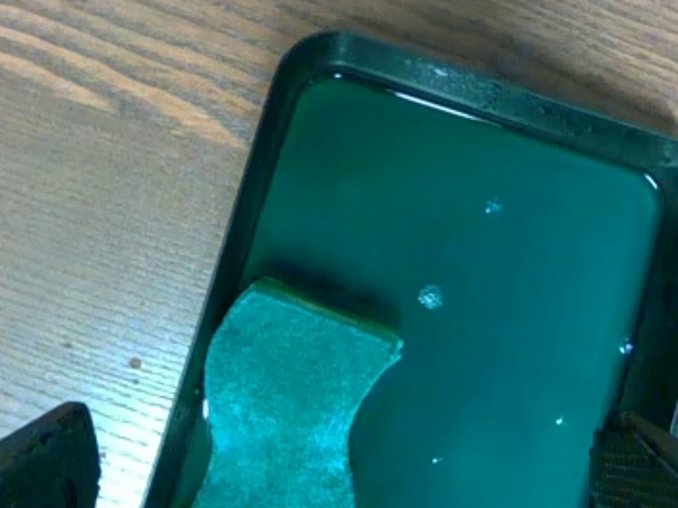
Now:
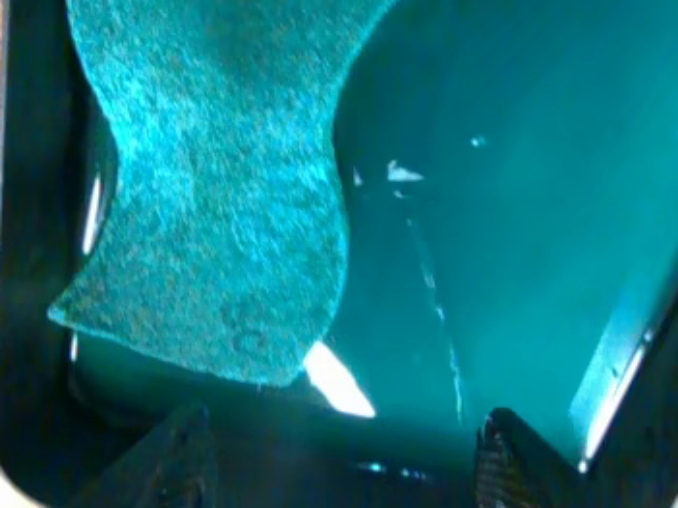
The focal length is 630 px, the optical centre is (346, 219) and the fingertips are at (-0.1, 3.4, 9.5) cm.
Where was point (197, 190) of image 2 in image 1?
[268, 474]
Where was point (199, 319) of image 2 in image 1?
out of view
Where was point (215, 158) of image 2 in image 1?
[282, 454]
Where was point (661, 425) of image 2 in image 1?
out of view
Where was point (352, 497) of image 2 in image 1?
out of view
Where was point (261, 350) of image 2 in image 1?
out of view
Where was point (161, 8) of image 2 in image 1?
[262, 365]
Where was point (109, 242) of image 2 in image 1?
[200, 507]
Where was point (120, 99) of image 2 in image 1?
[224, 413]
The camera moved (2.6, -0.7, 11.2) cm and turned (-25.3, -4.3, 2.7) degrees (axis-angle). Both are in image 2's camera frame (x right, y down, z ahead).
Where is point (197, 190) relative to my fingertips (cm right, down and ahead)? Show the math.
In image 1: (268, 474)
Lens distortion: small
With the camera's turn undone = (268, 474) rotated by (25.3, 4.3, -2.7) degrees = (325, 184)
Disparity in x = 325 - 197 = 128 px
Pixels from centre = 325 - 346 = -21 px
Depth = (focal length * move right - pixels from centre * move ahead) / disparity = (630 * 2.6 - (-21) * 11.2) / 128 = (1638 - (-235.2)) / 128 = 1873.2 / 128 = 14.6 cm
Right of the camera = (x - centre x) * depth / focal length = (197 - 346) * 14.6 / 630 = -3.5 cm
Down from the camera = (y - centre y) * depth / focal length = (190 - 219) * 14.6 / 630 = -0.7 cm
Offset = (right, down, depth) - fingertips = (-3.5, -0.7, 14.6) - (-0.1, 3.4, 9.5) = (-3.4, -4.1, 5.1) cm
Between the fingers? no
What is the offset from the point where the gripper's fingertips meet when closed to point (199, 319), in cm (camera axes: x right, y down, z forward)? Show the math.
In image 1: out of view, so can't triangulate
Estimated depth ≈ 15.9 cm
Right of the camera = (x - centre x) * depth / focal length = (199 - 346) * 15.9 / 630 = -3.7 cm
Down from the camera = (y - centre y) * depth / focal length = (319 - 219) * 15.9 / 630 = 2.5 cm
Offset = (right, down, depth) - fingertips = (-3.7, 2.5, 15.9) - (-0.1, 3.4, 9.5) = (-3.6, -0.9, 6.4) cm
Between the fingers? no
